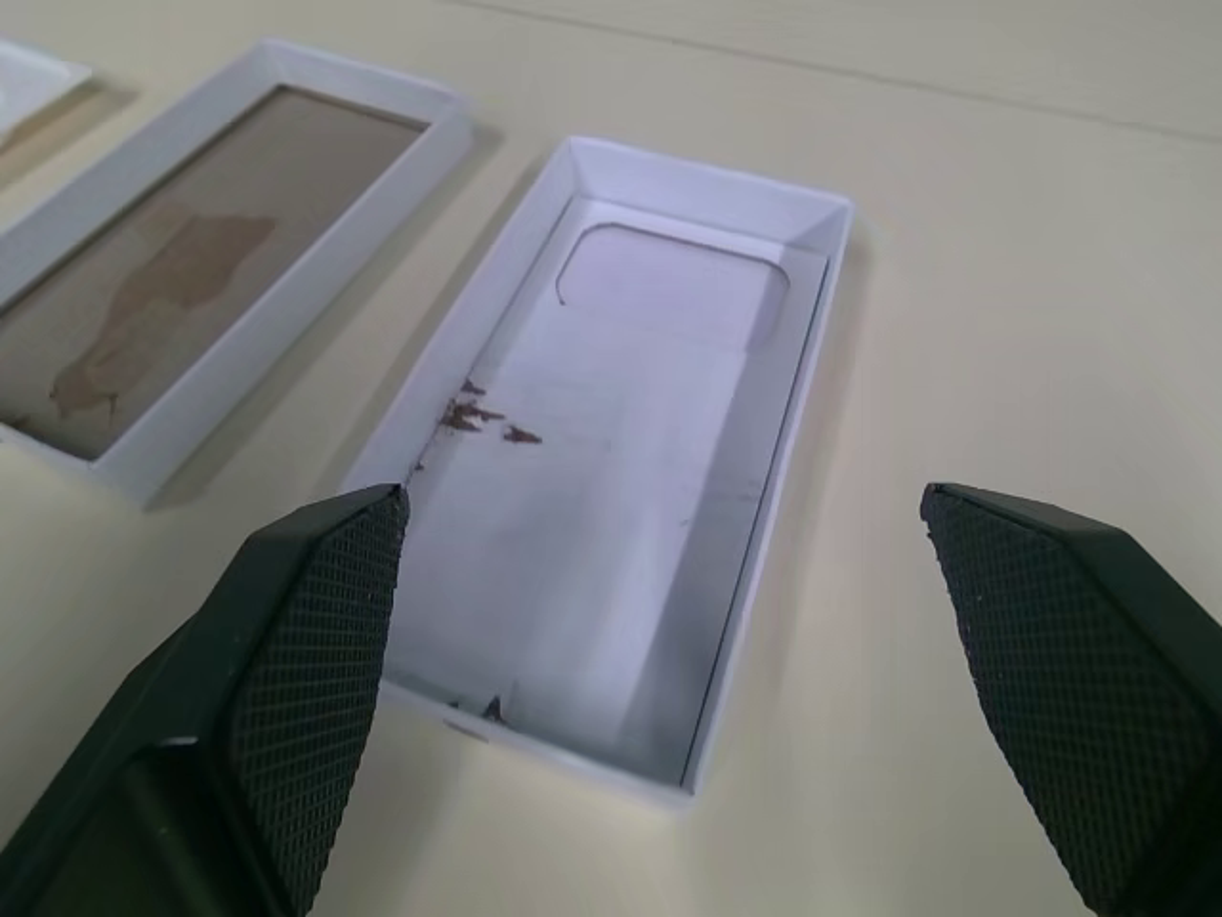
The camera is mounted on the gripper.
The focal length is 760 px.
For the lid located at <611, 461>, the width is 101 mm.
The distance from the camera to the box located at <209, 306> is 227 mm.
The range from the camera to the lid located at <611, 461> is 201 mm.
